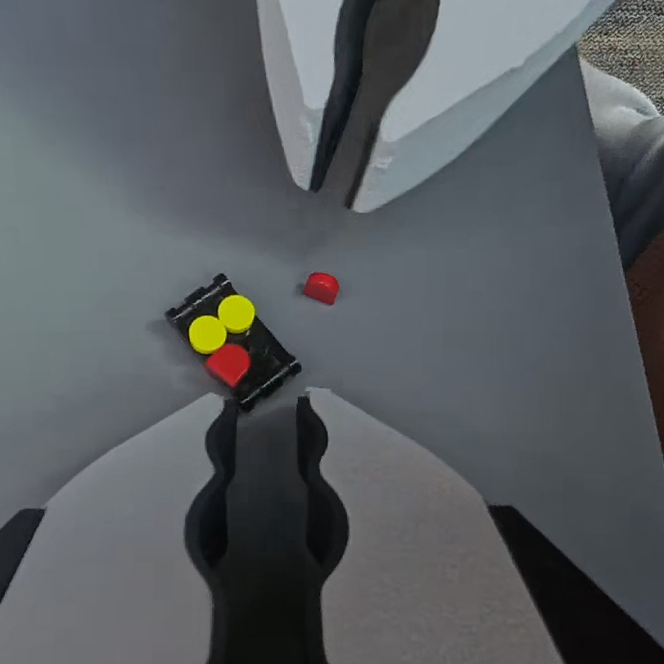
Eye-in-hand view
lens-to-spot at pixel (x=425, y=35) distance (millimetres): 197
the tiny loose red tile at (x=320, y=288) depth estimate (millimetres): 156
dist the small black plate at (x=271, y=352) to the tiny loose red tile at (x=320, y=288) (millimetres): 20
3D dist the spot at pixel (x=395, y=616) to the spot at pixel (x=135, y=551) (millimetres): 34
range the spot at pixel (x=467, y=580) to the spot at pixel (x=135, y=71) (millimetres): 150
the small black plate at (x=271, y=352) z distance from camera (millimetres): 148
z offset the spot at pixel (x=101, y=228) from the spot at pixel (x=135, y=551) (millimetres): 78
